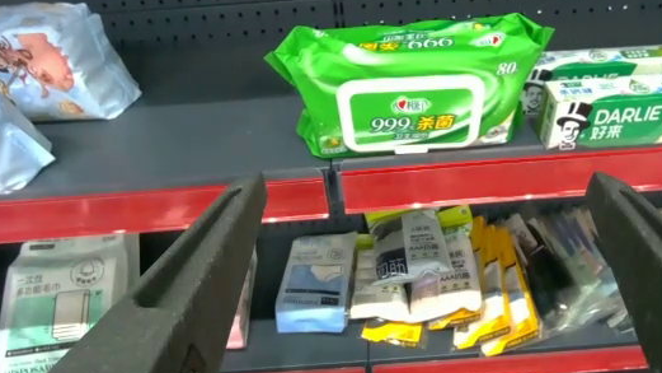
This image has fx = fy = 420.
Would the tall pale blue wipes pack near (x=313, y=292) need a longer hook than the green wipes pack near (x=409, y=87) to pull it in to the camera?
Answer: Yes.
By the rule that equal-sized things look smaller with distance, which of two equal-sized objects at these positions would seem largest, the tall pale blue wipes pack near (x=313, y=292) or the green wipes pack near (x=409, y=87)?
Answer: The green wipes pack.
